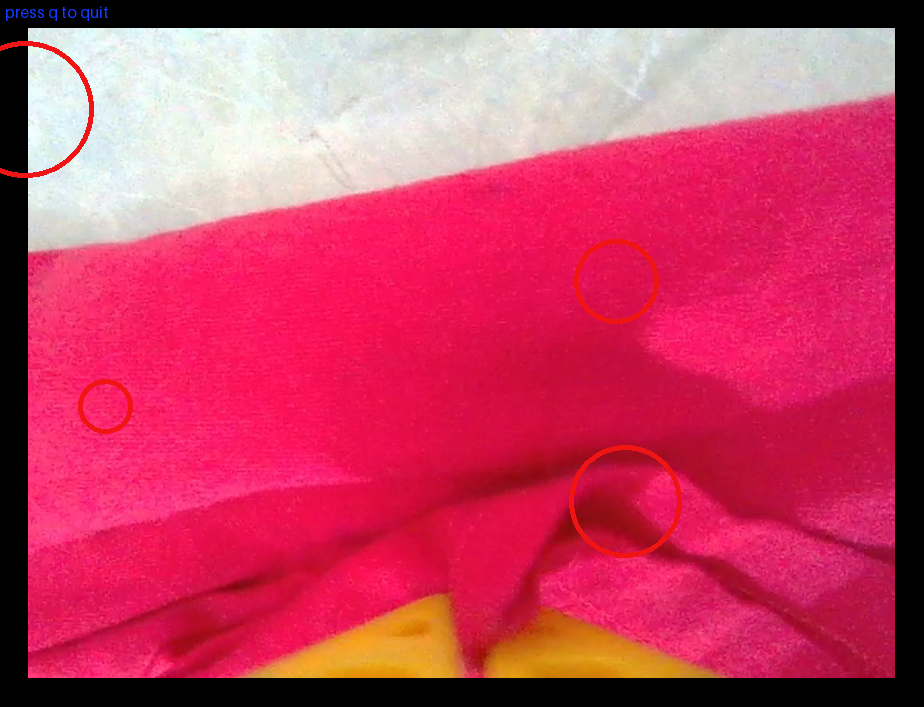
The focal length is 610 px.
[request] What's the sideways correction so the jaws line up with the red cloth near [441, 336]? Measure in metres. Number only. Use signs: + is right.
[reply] -0.005
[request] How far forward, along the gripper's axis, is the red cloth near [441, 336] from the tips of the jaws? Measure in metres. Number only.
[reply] 0.026
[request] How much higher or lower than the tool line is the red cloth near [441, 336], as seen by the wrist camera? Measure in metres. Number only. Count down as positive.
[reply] -0.038
